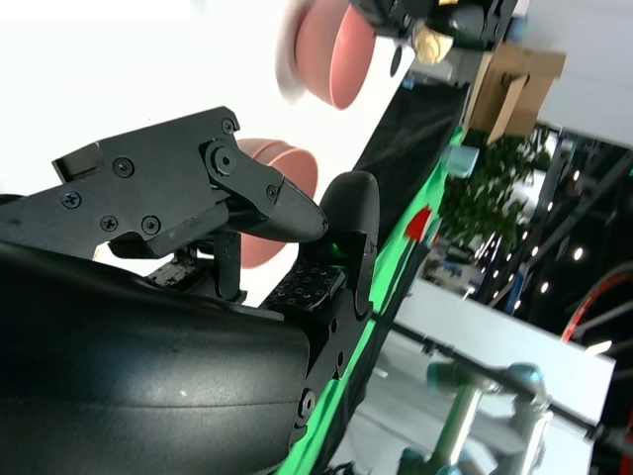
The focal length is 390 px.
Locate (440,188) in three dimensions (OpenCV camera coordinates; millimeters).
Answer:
(381, -162, 1223)

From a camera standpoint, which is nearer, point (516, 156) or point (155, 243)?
point (155, 243)

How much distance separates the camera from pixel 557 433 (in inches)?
66.45

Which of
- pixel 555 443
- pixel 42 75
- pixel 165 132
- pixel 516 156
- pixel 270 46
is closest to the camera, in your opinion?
pixel 165 132

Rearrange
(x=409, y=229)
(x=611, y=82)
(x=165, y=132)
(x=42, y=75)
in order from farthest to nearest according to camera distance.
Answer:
1. (x=611, y=82)
2. (x=409, y=229)
3. (x=42, y=75)
4. (x=165, y=132)

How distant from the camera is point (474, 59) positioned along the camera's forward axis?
1743 millimetres

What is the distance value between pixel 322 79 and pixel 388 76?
15.68 inches

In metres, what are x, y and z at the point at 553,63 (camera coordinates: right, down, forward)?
(1.096, -0.825, 1.804)

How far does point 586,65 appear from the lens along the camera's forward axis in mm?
1940

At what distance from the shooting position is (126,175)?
7.6 cm

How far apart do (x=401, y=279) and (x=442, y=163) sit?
463 mm

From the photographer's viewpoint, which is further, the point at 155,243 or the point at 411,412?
the point at 411,412

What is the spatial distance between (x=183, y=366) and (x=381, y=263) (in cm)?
92.4

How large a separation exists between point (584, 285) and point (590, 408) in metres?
4.13

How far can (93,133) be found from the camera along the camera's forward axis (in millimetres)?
232

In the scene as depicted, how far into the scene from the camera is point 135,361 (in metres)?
0.06

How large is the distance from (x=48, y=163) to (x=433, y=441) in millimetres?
2298

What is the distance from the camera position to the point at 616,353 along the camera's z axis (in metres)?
4.15

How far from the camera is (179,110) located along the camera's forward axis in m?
0.29

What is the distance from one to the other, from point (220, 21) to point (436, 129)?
2.804ft

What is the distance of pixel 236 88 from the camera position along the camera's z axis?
0.34 meters

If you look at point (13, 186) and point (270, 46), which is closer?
point (13, 186)

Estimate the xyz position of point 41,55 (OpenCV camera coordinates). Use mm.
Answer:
(-137, -91, 190)
